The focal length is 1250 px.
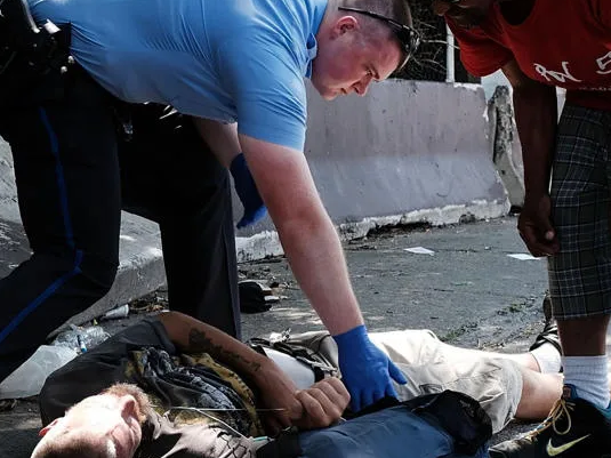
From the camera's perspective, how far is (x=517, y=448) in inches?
131

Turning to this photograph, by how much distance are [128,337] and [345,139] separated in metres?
4.45

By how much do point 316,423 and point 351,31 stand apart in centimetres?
110

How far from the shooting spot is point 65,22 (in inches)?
134

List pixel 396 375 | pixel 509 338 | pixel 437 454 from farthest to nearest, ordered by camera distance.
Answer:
pixel 509 338 > pixel 396 375 > pixel 437 454

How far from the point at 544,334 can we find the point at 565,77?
135cm

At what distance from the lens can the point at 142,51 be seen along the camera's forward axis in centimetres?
336

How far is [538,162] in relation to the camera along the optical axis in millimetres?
3487

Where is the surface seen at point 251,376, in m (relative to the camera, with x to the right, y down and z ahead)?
(-0.15, 0.41, 3.48)

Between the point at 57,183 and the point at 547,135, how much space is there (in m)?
1.34

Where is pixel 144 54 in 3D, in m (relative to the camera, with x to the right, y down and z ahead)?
(-0.43, -0.47, 3.36)

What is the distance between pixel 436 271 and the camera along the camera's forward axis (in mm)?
6509

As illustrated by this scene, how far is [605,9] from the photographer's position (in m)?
2.98

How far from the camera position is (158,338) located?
353 cm

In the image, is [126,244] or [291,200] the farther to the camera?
[126,244]

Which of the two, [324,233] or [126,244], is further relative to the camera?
[126,244]

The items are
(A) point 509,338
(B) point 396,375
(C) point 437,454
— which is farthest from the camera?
(A) point 509,338

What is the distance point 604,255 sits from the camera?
3.37 meters

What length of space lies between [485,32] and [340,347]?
92 cm

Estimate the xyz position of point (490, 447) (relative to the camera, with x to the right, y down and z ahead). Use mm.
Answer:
(514, 607, 3499)

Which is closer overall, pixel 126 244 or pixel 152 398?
pixel 152 398

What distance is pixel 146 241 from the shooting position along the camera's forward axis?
5.41 m

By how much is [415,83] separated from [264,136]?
18.3ft
